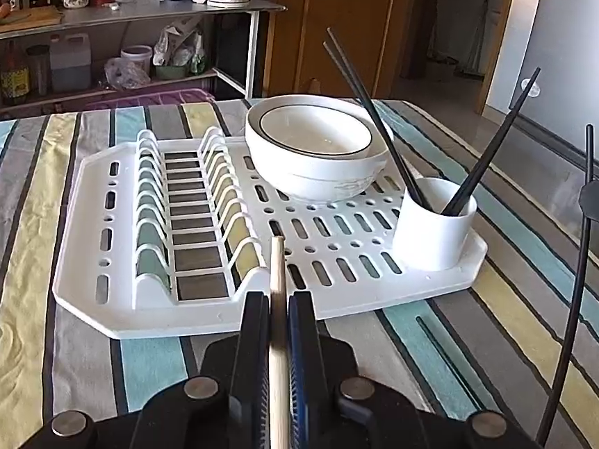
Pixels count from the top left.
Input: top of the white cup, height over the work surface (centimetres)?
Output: 6.8cm
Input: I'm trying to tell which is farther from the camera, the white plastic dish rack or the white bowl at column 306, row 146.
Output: The white bowl
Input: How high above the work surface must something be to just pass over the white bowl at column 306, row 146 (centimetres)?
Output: 7.8cm
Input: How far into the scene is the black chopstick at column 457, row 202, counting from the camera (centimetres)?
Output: 37.2cm
